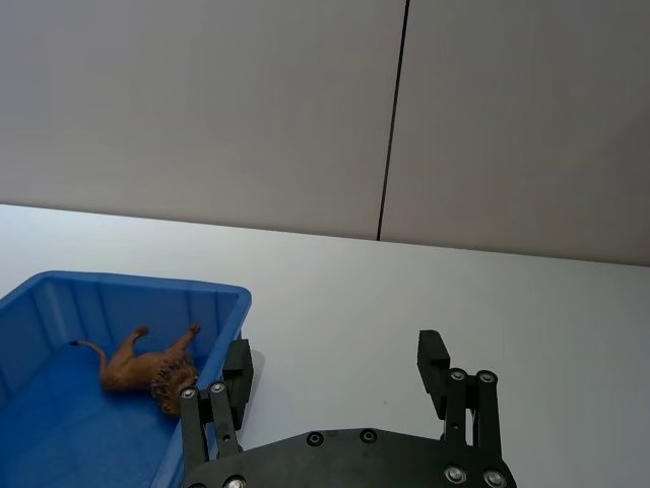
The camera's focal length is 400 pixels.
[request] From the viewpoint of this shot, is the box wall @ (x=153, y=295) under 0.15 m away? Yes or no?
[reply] No
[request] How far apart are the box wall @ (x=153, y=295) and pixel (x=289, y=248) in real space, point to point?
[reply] 0.236 m
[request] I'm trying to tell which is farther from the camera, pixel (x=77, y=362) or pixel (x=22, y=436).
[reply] Pixel (x=77, y=362)
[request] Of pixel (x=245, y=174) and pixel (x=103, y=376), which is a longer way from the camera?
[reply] Pixel (x=245, y=174)
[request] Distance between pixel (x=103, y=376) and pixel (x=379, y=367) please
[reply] 0.226 m
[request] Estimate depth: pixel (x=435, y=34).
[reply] 0.451 m
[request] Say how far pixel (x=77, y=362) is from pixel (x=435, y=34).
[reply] 0.488 m
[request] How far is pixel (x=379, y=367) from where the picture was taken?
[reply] 0.358 m
